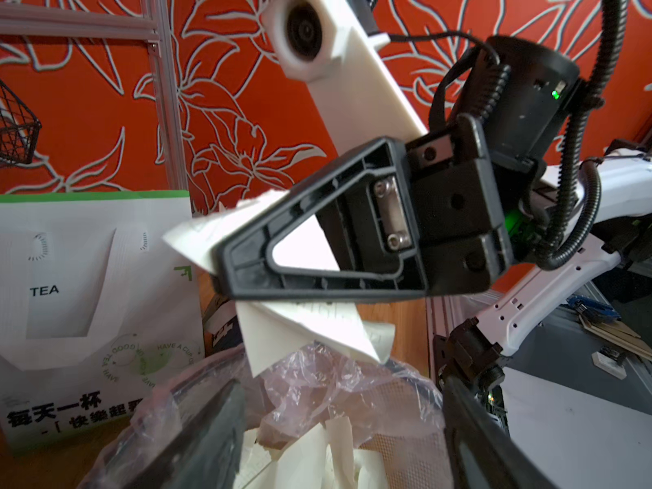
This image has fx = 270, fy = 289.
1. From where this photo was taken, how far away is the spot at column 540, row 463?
424 mm.
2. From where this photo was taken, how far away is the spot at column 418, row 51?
502 mm.
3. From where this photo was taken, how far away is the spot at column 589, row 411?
503 mm.
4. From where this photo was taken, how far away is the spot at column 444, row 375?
492 mm.
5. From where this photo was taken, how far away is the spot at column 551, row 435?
459 mm.
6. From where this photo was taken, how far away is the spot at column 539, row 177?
163 mm.
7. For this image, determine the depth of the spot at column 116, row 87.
573 mm.
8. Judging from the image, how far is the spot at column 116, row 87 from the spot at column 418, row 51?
603 mm.
